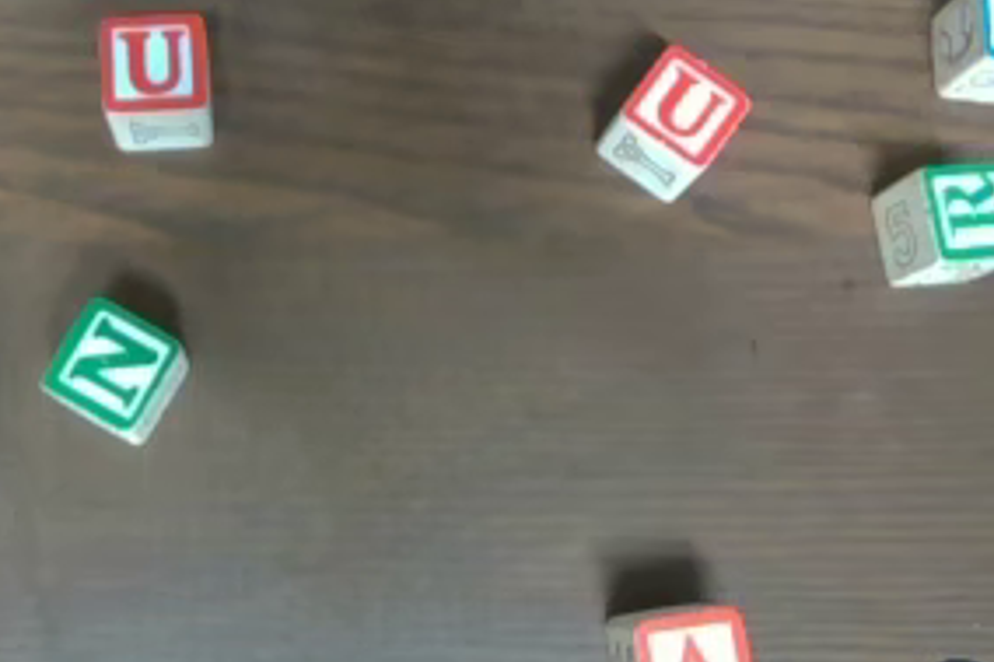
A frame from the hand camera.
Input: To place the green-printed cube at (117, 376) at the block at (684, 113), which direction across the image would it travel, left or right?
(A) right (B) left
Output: (A)
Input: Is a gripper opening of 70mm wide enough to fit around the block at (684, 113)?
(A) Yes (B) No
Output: (A)
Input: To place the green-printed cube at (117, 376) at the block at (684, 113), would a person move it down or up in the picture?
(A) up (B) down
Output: (A)
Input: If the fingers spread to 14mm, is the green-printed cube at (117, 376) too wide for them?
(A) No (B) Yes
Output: (B)
